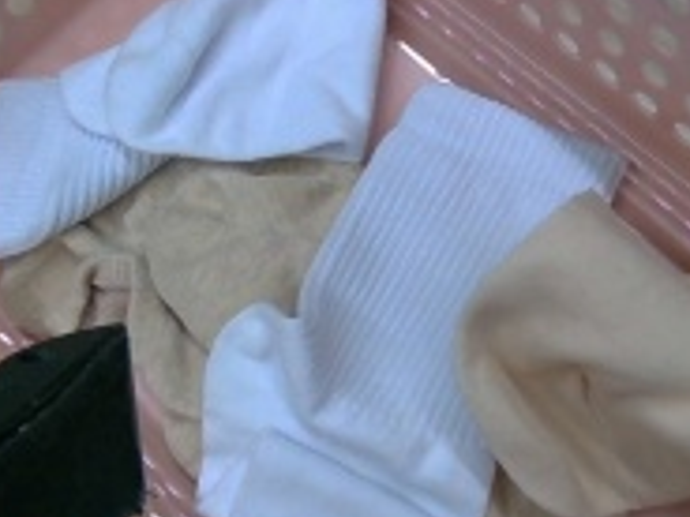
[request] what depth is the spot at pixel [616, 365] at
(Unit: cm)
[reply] Around 17.8 centimeters.
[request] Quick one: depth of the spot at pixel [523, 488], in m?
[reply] It's 0.196 meters away.
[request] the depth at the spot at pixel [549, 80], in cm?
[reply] 25.5 centimeters, roughly.
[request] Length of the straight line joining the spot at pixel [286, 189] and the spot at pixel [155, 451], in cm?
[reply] My estimate is 8.8 centimeters.
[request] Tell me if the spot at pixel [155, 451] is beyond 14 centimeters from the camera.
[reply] yes
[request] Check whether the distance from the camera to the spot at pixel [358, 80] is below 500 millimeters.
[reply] yes
